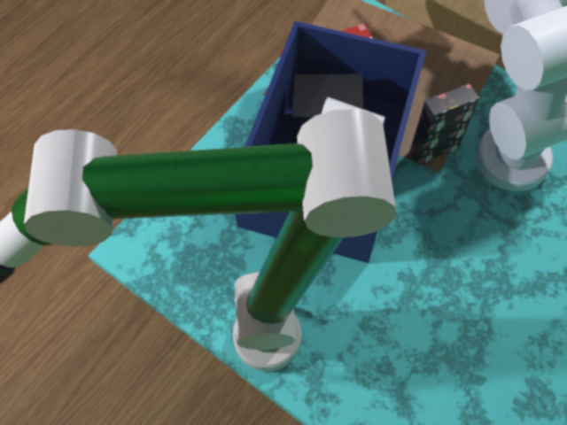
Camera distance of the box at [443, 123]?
around 1.21 m
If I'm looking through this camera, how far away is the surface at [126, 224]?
around 1.27 m
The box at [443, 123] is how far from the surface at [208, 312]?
around 0.55 m
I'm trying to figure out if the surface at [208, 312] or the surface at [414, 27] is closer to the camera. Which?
the surface at [208, 312]
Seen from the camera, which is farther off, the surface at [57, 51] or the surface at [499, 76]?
the surface at [57, 51]
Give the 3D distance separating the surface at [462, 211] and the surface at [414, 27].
around 0.47 m
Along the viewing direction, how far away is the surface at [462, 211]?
around 1.28 m
